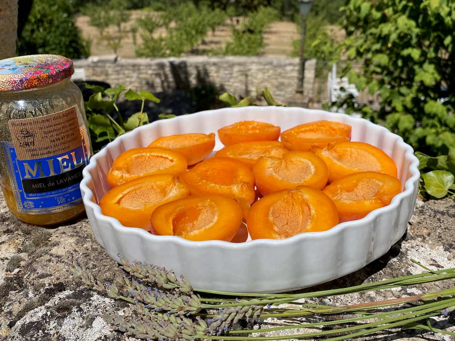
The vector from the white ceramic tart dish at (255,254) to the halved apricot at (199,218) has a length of 0.057 m.
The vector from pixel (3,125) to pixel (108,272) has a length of 0.140 m.
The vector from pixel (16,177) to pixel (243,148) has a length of 0.190 m.
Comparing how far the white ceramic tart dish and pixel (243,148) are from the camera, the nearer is the white ceramic tart dish.
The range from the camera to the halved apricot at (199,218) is 0.460 m.
